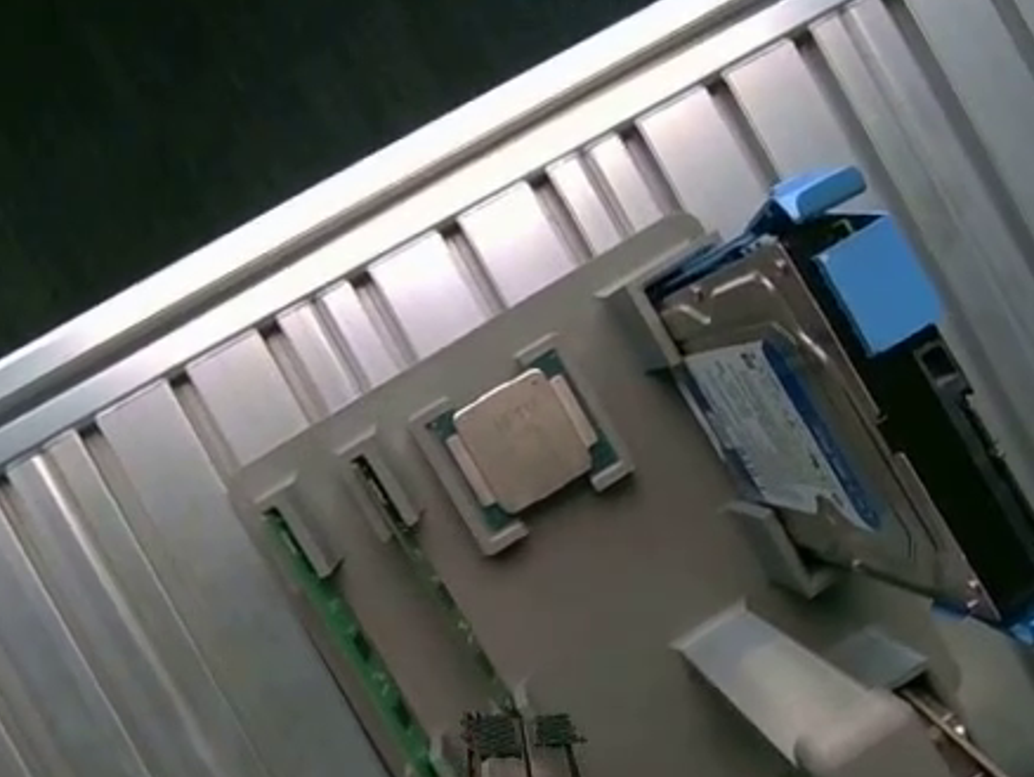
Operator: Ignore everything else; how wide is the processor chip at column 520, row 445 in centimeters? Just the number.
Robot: 4.9
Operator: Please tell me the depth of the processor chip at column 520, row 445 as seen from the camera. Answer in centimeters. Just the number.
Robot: 34.0
